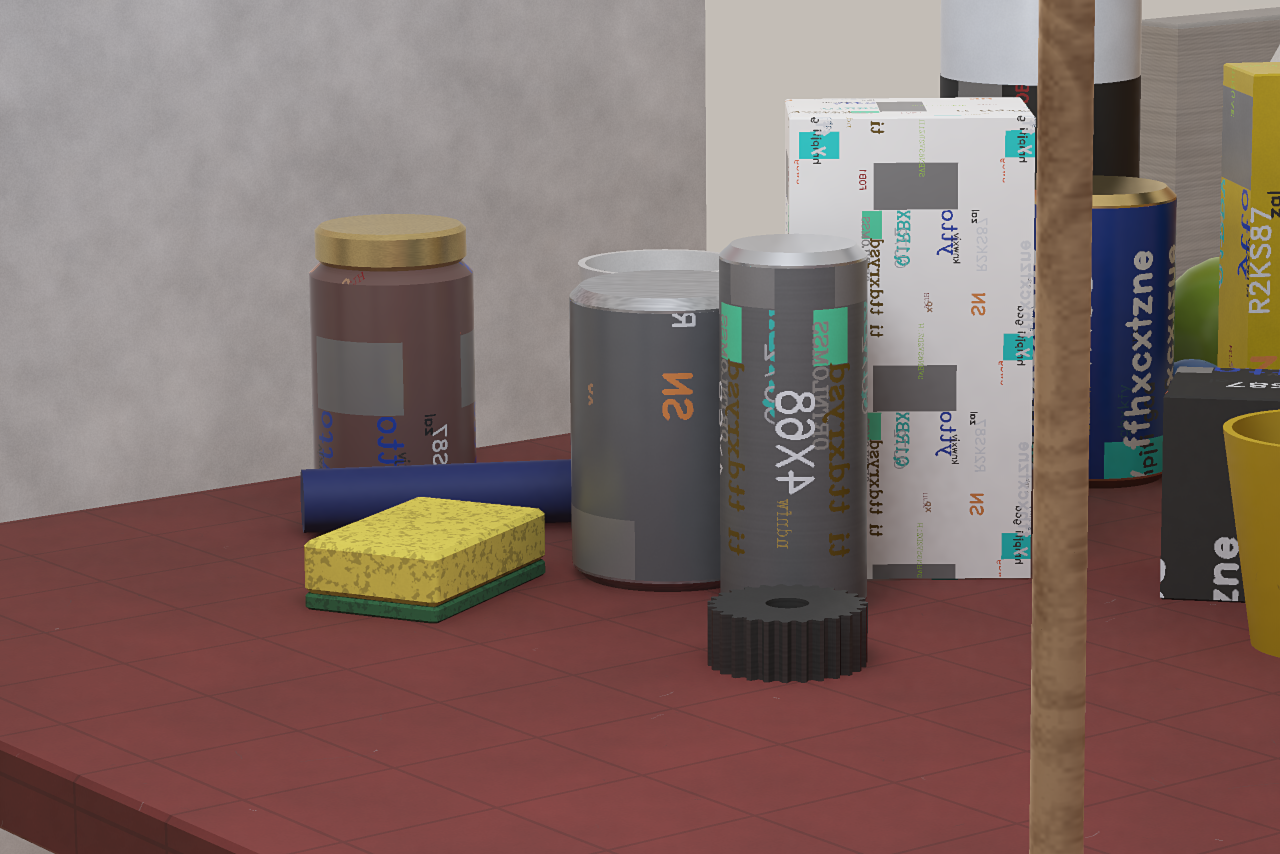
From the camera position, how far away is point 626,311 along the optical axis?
1470mm

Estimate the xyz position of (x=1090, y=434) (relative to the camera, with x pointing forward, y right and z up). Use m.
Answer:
(1.653, 0.185, -0.003)

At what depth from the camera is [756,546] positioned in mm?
1438

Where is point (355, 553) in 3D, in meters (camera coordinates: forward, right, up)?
(1.455, -0.103, -0.046)

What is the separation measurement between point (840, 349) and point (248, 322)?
65.5 cm

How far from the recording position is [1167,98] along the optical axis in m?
3.513

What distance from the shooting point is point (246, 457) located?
203.4 centimetres

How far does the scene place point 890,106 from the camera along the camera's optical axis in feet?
4.926

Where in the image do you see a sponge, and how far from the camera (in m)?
(424, 559), 1.442 m

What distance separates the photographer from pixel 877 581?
4.936 feet

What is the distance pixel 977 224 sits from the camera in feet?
4.851

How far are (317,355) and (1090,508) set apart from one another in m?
0.321

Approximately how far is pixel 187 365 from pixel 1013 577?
62.4 centimetres

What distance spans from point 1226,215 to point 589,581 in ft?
0.955

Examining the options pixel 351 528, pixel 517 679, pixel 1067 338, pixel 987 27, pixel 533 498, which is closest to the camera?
pixel 1067 338

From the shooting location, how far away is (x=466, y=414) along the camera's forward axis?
5.448 ft

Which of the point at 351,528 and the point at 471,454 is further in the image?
the point at 471,454

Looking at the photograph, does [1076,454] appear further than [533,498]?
No
